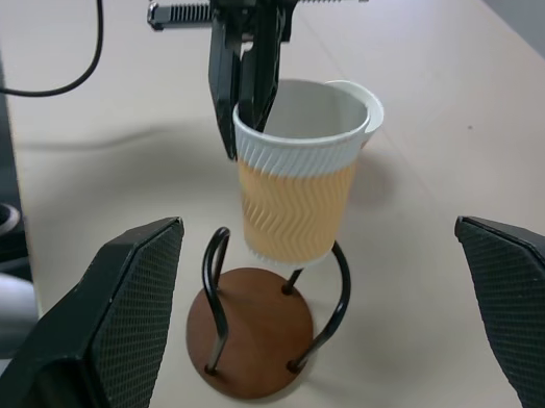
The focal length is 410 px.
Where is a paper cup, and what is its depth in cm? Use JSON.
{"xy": [296, 166], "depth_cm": 18.5}
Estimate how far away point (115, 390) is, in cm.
6.3
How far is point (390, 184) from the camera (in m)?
0.455
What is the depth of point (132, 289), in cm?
7.1
